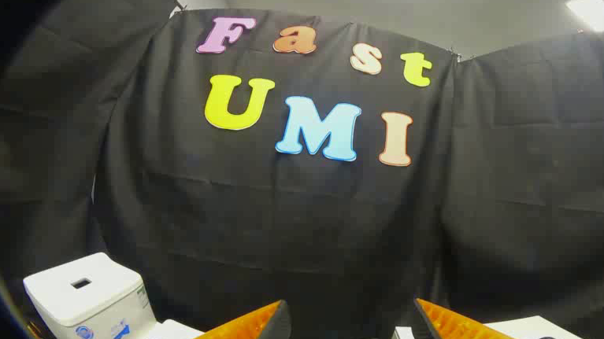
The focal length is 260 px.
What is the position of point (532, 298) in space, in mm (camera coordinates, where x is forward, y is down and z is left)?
(474, 471, -722)

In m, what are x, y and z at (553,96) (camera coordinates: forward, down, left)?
(0.623, -0.393, -0.961)

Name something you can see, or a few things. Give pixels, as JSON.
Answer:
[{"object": "tank", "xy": [87, 307]}]

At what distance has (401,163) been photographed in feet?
3.847

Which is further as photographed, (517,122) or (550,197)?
(517,122)

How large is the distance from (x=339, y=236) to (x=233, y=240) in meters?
0.471

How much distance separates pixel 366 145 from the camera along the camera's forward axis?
1173mm

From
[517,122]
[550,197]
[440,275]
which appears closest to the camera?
[550,197]

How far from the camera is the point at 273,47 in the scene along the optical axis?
1.265 m

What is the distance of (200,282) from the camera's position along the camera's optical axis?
101.9cm

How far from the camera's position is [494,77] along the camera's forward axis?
0.975 m

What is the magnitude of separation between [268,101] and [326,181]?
0.509 m

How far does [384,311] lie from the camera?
1.117 meters

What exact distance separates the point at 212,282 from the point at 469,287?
1.115 m

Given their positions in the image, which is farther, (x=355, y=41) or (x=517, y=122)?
(x=355, y=41)

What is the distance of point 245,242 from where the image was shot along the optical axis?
1058 mm

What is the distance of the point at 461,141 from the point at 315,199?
0.771 m

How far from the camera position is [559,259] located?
0.438 metres
